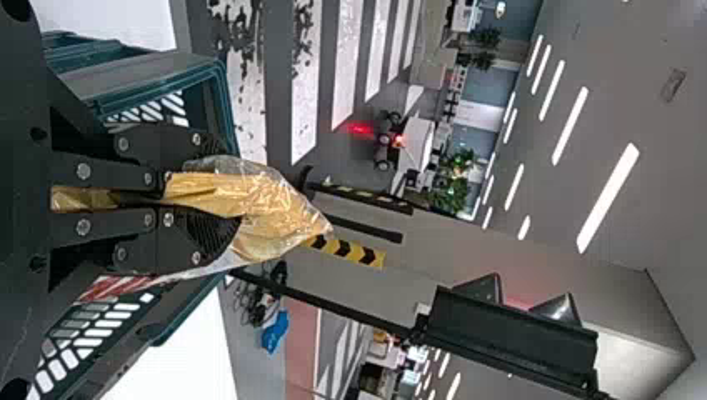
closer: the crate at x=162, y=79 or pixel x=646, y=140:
crate at x=162, y=79
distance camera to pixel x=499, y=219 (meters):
9.26
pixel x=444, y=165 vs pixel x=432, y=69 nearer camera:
pixel x=432, y=69
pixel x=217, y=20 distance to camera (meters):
1.52
